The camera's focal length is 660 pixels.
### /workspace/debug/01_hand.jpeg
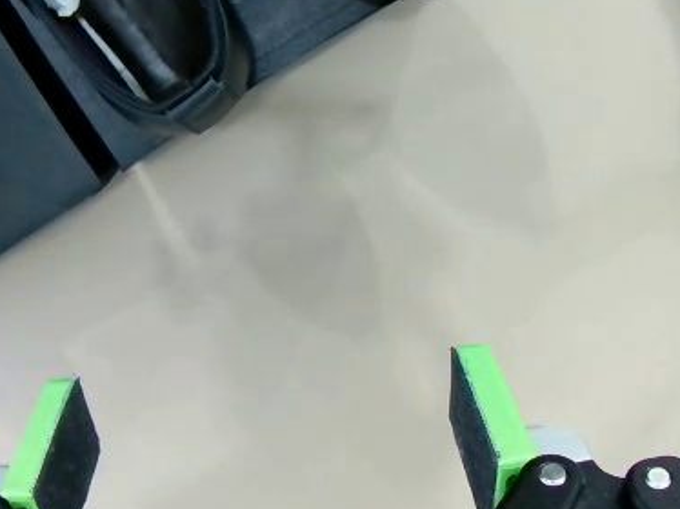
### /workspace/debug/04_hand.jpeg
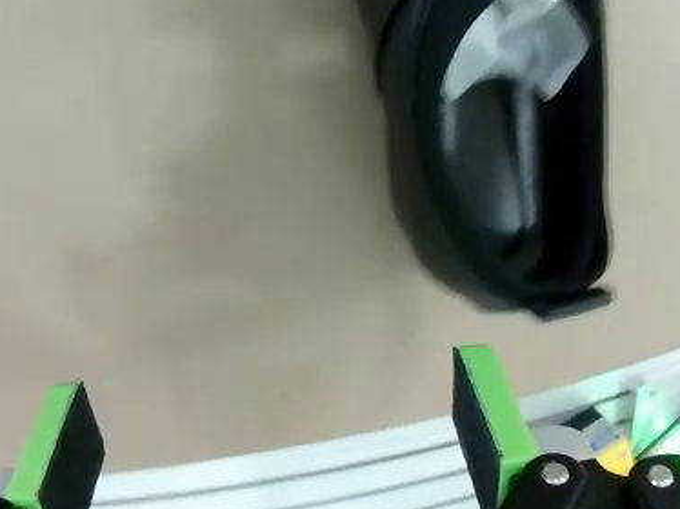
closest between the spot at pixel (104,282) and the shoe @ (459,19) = shoe @ (459,19)
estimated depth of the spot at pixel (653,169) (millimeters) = 307
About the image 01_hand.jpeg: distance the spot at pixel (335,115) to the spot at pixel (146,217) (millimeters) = 136
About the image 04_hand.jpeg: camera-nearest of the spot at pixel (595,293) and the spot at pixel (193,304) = spot at pixel (595,293)
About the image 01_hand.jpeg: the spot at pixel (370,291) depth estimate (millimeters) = 412
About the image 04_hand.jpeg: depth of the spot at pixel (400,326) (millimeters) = 300
